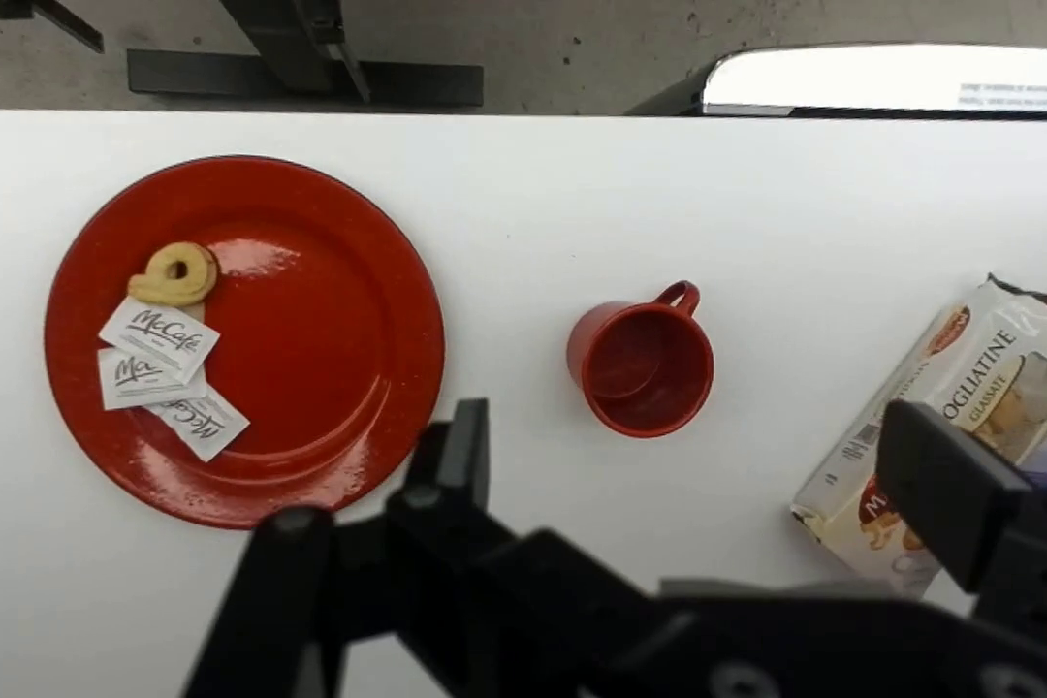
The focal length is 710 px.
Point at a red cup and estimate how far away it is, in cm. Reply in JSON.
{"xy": [649, 374], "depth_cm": 54.9}
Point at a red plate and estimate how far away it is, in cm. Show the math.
Location: (324, 319)
Edge pixels: (49, 382), (436, 296)
Span in pixels = √((436 - 49)² + (382 - 296)²) = 396 px
Physical span ≈ 26.2 cm
Depth = focal length × physical span / span in pixels = 710 × 26.2 / 396 = 47.0 cm
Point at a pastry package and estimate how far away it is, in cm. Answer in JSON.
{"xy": [982, 371], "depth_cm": 51.4}
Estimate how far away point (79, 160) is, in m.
0.472
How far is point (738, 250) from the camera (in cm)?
55.8
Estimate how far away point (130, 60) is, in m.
1.254
